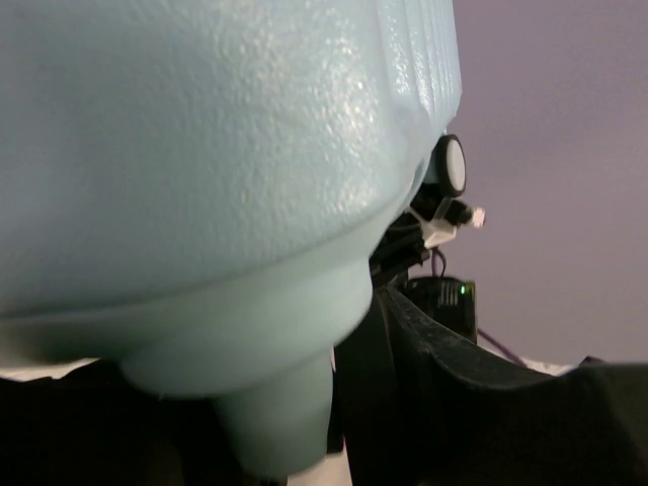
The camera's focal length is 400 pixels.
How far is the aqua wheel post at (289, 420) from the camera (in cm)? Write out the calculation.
True size ≈ 2.4 cm
Edge pixels: (234, 446), (331, 401)
Size in pixels = √((331 − 234)² + (446 − 401)²) = 107 px
Depth = focal length × true size / size in pixels = 400 × 2.4 / 107 = 9.0 cm
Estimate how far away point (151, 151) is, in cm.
6.1
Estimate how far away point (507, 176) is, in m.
0.703
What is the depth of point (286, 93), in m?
0.067
